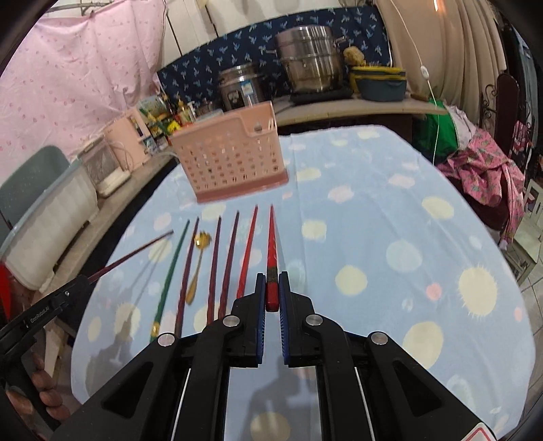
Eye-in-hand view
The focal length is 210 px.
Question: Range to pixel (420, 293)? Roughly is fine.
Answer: 17 cm

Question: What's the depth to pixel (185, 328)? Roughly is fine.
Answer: 21 cm

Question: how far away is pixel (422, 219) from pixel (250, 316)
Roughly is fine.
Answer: 26 cm

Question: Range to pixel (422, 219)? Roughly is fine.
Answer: 23 cm

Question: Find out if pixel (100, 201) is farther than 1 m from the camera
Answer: no

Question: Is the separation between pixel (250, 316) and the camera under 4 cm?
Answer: no

